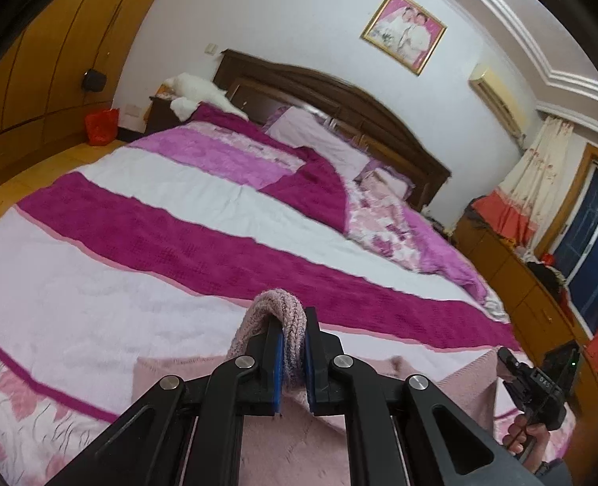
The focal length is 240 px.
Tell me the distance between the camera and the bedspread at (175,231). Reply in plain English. That's 0.38 m.
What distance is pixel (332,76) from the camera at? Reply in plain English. Estimated at 1.46 m.
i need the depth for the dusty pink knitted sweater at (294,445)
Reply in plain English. The camera is 0.17 m from the dusty pink knitted sweater at (294,445).
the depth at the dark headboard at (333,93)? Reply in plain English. I'd estimate 1.51 m.
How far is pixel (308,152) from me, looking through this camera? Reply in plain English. Around 1.34 m.
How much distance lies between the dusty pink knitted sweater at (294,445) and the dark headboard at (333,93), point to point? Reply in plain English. approx 1.87 m
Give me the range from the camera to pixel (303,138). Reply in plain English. Pixel (303,138) sits about 1.49 m away.
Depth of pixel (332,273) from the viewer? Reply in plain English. Depth: 0.50 m.
